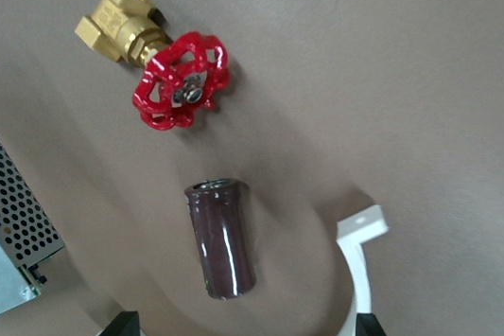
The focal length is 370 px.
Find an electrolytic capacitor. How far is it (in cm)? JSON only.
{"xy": [220, 238], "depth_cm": 19.4}
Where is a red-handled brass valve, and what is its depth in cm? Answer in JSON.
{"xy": [159, 67], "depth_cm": 15.1}
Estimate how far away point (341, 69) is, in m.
0.187
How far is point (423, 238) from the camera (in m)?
0.206
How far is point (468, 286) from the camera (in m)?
0.210
